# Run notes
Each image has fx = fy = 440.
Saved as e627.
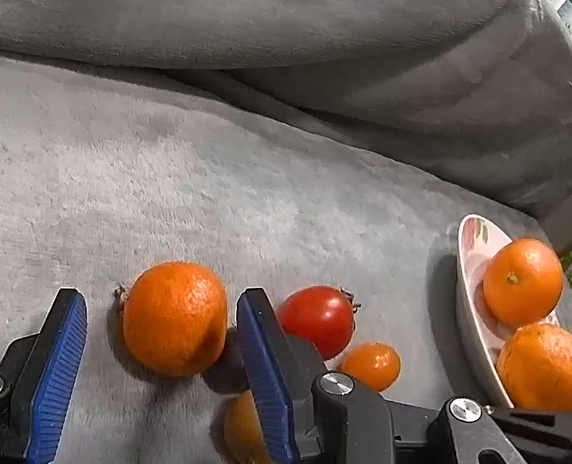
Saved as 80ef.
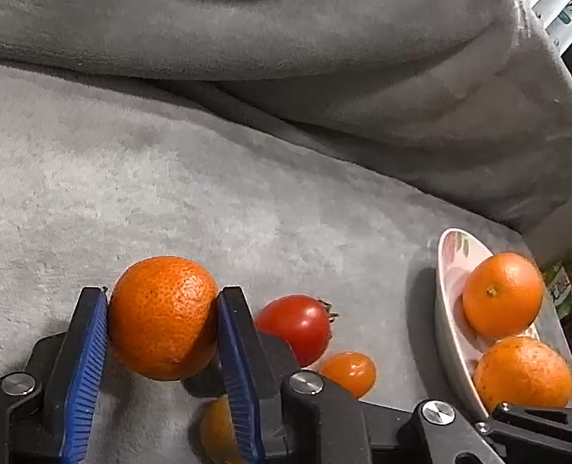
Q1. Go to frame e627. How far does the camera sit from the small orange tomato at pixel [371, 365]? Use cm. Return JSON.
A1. {"estimate_cm": 18.2}

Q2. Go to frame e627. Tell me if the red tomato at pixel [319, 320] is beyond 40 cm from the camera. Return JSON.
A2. {"estimate": false}

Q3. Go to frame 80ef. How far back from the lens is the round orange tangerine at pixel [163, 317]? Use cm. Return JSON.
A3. {"estimate_cm": 11.2}

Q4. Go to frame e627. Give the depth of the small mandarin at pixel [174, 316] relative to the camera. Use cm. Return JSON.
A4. {"estimate_cm": 12.4}

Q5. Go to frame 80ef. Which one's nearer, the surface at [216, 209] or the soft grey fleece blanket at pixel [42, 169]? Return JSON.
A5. {"estimate": "soft grey fleece blanket at pixel [42, 169]"}

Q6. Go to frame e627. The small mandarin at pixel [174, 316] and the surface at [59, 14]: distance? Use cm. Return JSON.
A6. {"estimate_cm": 14.2}

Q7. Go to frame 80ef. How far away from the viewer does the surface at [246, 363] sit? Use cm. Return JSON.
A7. {"estimate_cm": 9.3}

